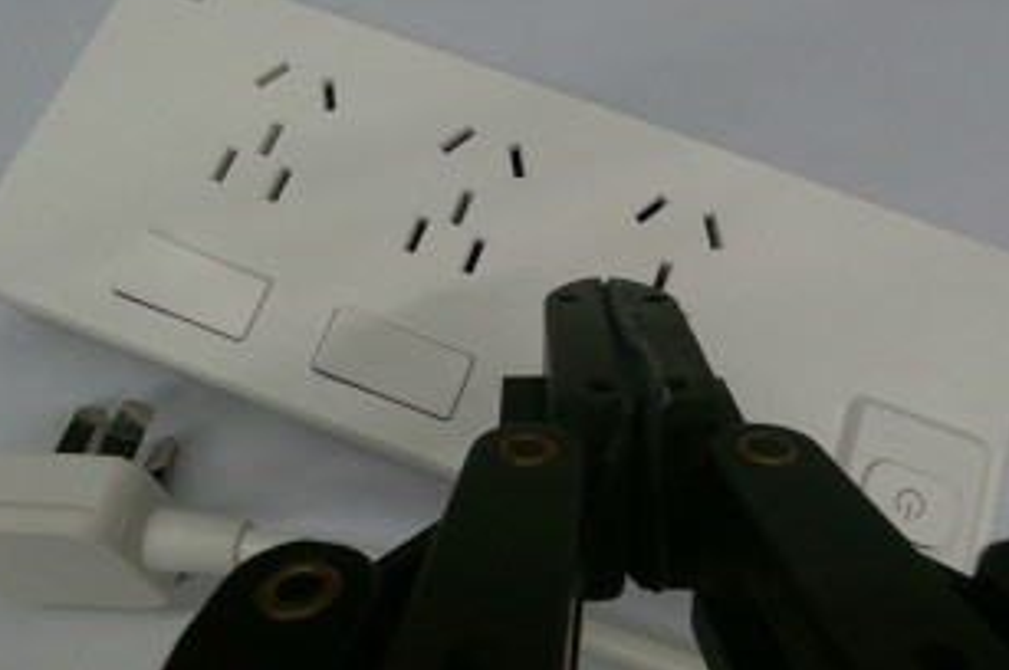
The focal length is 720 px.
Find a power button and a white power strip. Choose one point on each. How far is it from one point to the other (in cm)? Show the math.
Power button: at (915, 500), depth: about 13.5 cm
White power strip: at (300, 205), depth: about 14.8 cm
Difference in the image plane: about 13.4 cm
Depth difference = 14.8 - 13.5 = 1.3 cm
Distance = sqrt(difference in the image plane^2 + depth difference^2) = sqrt(13.4^2 + 1.3^2) = 13.5 cm
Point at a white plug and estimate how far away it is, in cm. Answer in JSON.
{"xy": [60, 527], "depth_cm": 11.8}
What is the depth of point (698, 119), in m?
0.182
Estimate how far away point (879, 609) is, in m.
0.055
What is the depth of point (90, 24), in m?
0.185
